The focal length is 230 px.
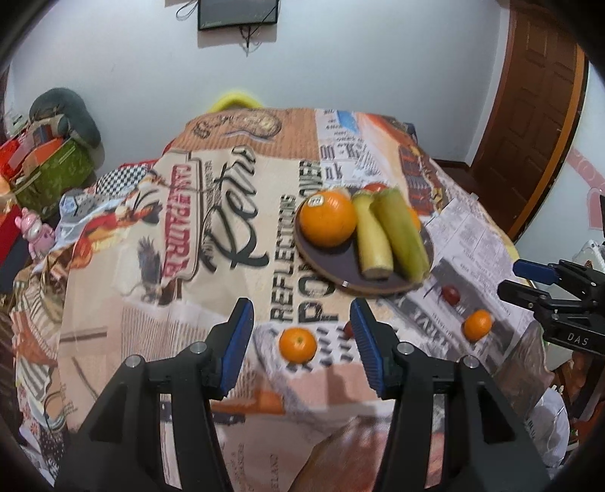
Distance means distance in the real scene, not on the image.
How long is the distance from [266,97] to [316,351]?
4.338 feet

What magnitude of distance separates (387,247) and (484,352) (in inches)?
7.46

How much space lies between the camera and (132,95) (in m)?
0.83

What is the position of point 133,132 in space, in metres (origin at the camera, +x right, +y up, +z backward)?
(-1.003, 0.659, -0.983)

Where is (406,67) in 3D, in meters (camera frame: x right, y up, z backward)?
(0.679, 1.162, -1.088)

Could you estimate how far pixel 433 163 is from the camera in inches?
20.84

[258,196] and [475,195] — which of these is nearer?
[258,196]

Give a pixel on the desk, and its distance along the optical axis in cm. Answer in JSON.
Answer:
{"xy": [151, 303], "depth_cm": 22.5}

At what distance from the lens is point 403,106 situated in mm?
1320

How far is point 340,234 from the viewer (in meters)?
0.26

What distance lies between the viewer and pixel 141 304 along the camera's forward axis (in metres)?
0.22

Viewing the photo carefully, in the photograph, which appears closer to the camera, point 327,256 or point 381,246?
point 381,246

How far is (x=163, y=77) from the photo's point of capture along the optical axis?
83.4 centimetres

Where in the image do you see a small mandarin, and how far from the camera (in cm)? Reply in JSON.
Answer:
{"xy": [298, 345], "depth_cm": 18.5}

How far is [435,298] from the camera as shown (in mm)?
251

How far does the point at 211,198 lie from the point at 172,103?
44.06 inches

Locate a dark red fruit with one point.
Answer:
(348, 330)

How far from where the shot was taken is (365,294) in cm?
25.2

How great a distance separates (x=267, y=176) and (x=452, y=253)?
336 millimetres

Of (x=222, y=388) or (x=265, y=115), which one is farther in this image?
(x=265, y=115)
